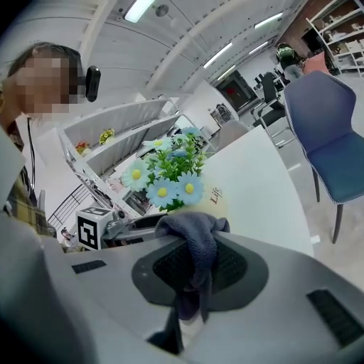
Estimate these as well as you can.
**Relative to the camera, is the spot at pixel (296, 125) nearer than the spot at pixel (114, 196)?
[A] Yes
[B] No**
[A]

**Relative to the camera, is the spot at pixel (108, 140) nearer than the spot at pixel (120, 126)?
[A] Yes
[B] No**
[A]

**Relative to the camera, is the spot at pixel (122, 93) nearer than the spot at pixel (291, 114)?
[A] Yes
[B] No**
[B]

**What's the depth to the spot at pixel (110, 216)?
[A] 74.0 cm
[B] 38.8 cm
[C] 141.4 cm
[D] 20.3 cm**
[D]

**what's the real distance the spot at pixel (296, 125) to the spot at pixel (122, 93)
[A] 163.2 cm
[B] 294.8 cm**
[B]

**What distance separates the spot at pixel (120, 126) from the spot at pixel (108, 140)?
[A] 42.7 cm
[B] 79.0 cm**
[B]

